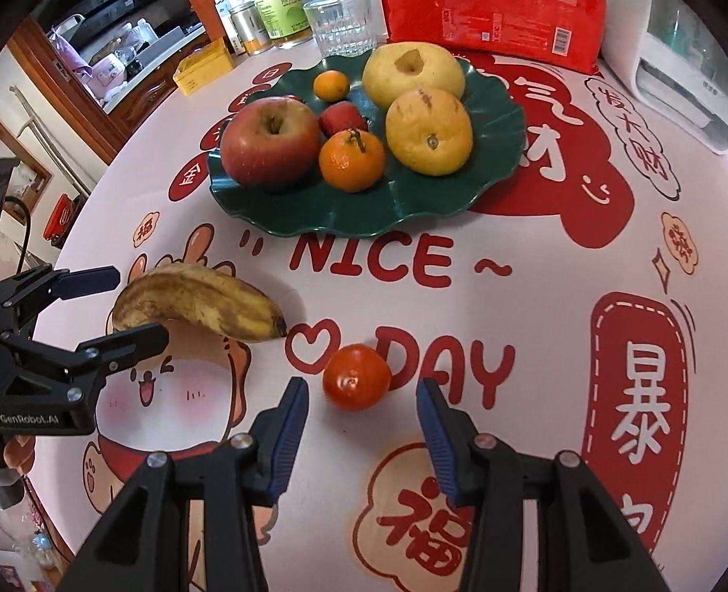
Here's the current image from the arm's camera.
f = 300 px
nearer item, the surface at <567, 207> vs the surface at <521, 435> ... the surface at <521, 435>
the surface at <377, 284>–the surface at <357, 524> distance ... 12.4cm
the surface at <516, 326> distance to camera ... 13.4cm
the surface at <357, 524> observed depth ... 11.0cm
the surface at <377, 284> depth from viewpoint ... 15.6cm
